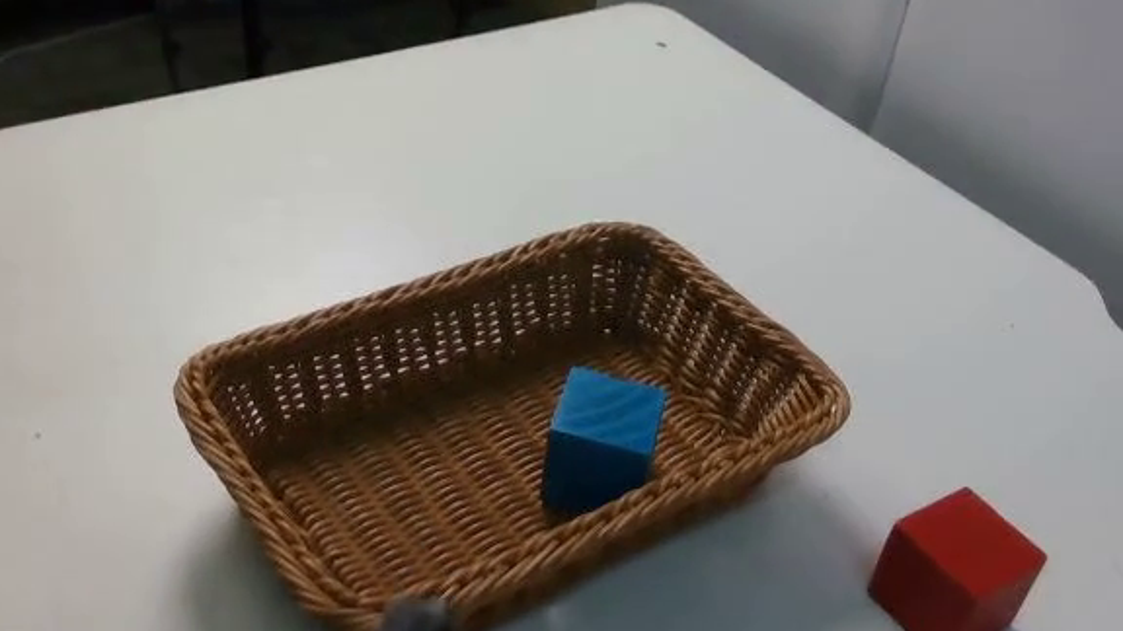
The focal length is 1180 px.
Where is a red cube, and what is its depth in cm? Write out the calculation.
Position in the image: (956, 573)
Opposite edges: (901, 625), (1006, 520)
Apparent size = sqrt((1006 - 901)^2 + (625 - 520)^2) = 148 px
Physical size: about 6.8 cm
Distance = focal length * physical size / apparent size = 1180 * 6.8 / 148 = 54.2 cm
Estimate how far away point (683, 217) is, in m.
0.831
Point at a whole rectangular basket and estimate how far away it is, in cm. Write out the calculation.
Position in the image: (371, 427)
Opposite edges: (447, 272), (595, 568)
Apparent size = sqrt((595 - 447)^2 + (568 - 272)^2) = 331 px
Physical size: about 17.9 cm
Distance = focal length * physical size / apparent size = 1180 * 17.9 / 331 = 63.8 cm
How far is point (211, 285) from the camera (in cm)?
73.0
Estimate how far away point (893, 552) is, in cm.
55.3
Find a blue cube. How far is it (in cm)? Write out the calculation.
Position in the image: (605, 423)
Opposite edges: (550, 436), (652, 457)
Apparent size = sqrt((652 - 550)^2 + (457 - 436)^2) = 104 px
Physical size: about 4.8 cm
Distance = focal length * physical size / apparent size = 1180 * 4.8 / 104 = 54.5 cm
